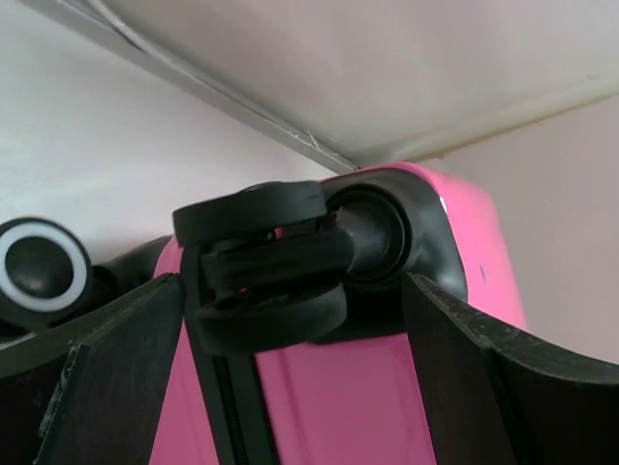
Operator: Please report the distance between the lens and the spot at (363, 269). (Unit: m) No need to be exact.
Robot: The depth is 0.18 m.
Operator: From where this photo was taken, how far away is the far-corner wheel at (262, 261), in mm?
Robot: I'd estimate 154 mm.
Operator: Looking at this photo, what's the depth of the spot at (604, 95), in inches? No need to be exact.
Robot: I'd say 27 in.
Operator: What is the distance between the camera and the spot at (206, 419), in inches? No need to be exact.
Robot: I'd say 9 in.
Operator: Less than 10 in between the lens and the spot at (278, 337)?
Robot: Yes.
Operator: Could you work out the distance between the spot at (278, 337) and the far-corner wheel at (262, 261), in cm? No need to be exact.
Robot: I'd say 3 cm.
